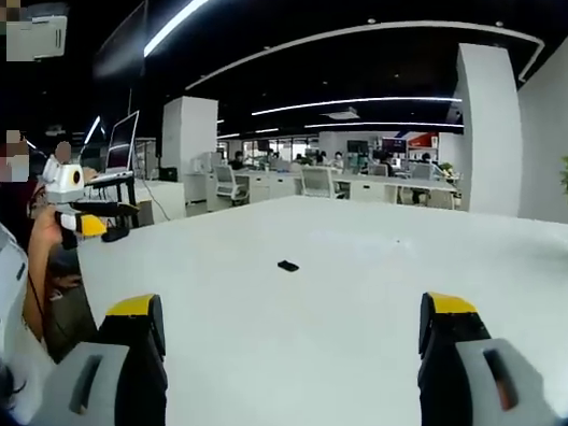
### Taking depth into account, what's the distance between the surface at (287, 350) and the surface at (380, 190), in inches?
99.6

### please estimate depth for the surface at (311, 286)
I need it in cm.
36.2

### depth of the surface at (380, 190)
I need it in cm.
246.1

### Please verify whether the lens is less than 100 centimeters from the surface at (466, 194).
no

